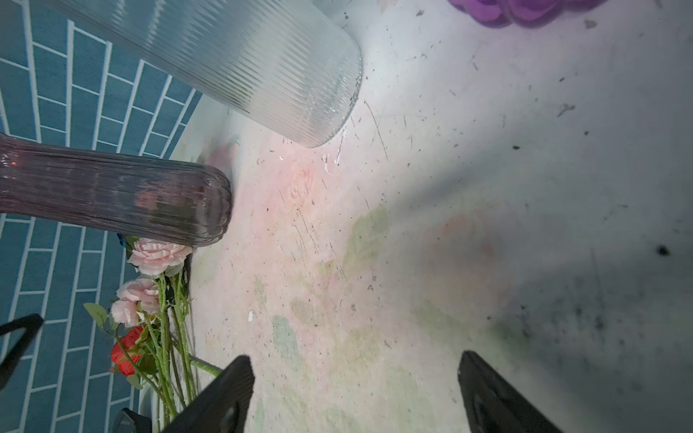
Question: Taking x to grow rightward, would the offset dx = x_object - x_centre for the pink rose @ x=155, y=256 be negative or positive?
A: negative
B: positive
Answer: A

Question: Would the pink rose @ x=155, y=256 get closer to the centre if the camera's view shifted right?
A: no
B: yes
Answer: A

